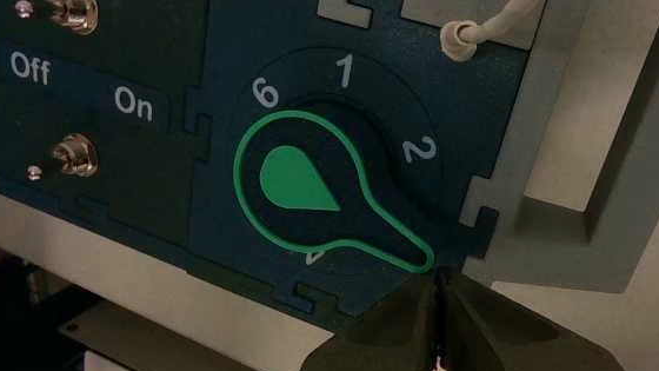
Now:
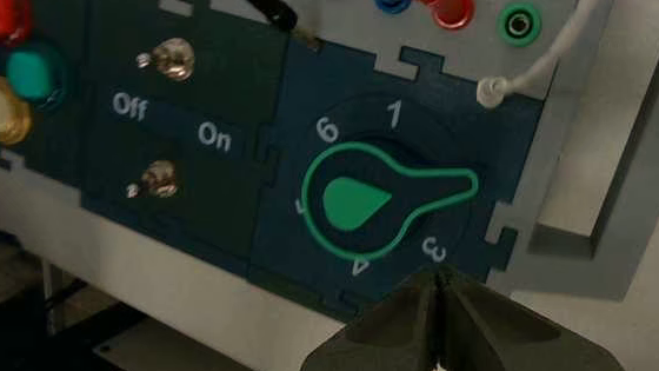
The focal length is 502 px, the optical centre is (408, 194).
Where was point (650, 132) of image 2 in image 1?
out of view
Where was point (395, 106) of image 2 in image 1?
[346, 62]
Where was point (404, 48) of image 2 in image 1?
out of view
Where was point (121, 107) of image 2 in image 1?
[21, 70]
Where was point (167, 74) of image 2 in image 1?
[68, 27]
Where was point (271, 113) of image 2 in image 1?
[197, 73]
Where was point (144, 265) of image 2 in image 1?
[92, 245]
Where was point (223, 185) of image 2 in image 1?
[148, 162]
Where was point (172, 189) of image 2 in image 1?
[90, 167]
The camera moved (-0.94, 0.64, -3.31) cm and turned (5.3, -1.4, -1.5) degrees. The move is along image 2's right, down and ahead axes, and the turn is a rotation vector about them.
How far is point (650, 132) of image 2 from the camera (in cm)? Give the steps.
Same point in image 1: out of view, so can't triangulate
Depth ≈ 16.0 cm
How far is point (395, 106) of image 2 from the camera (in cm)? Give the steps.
Same point in image 1: (346, 62)
Lens distortion: small
Corrected for the turn = (346, 62) rotated by (-5.3, 1.4, 1.5) degrees = (362, 110)
Parallax in x = 362 − 395 = -33 px
Pixels from centre = 362 − 408 = -46 px
Depth = (focal length × move right − pixels from centre × move ahead) ÷ parallax = (502 × (-0.94) − (-46) × (-3.31)) ÷ (-33) = (-471.88 − 152.26) ÷ (-33) = -624.14 ÷ (-33) = 18.9 cm
